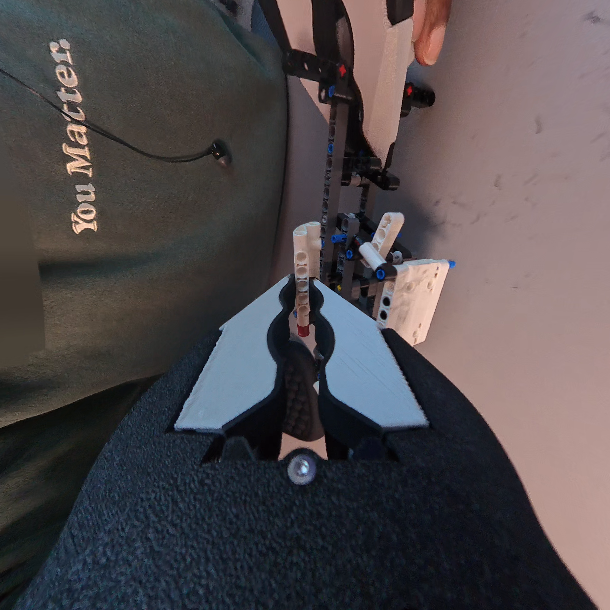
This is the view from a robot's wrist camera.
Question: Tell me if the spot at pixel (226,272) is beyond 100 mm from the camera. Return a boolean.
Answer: true

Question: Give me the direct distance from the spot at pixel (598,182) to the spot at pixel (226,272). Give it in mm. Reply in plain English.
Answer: It's about 272 mm.

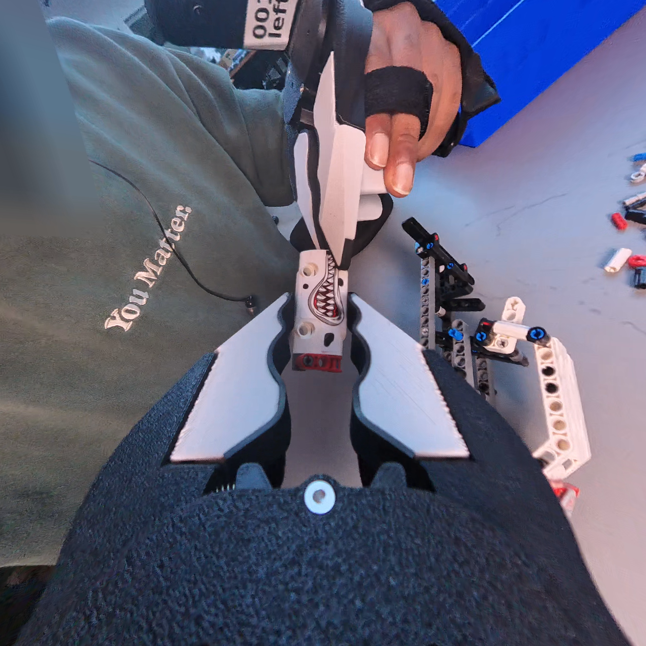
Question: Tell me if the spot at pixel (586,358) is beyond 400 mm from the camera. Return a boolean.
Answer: false

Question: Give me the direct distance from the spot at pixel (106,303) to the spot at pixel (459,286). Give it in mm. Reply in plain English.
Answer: It's about 264 mm.

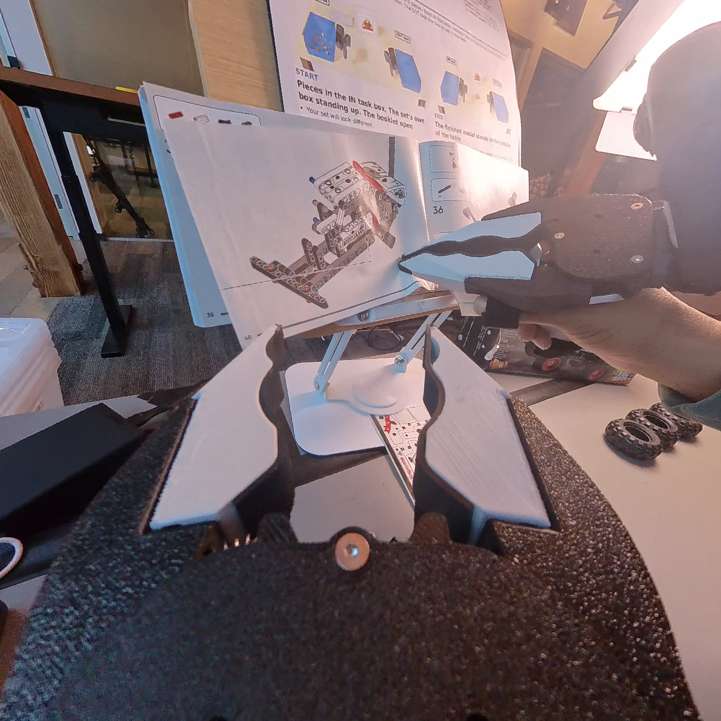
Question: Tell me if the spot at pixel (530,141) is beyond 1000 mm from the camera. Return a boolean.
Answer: false

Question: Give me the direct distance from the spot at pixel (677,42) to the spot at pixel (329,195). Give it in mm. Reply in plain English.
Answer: It's about 171 mm.

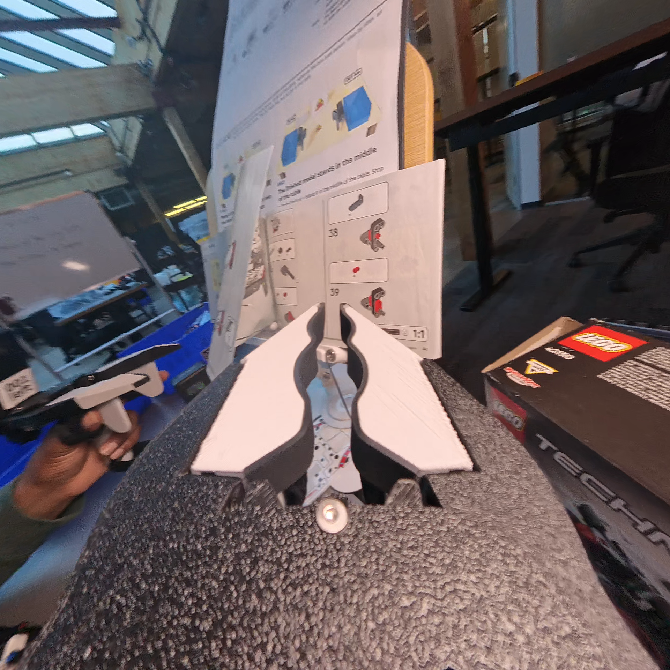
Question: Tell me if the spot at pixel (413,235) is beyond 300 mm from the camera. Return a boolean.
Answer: false

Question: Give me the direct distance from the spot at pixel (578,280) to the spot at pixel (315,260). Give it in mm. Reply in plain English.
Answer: It's about 2031 mm.

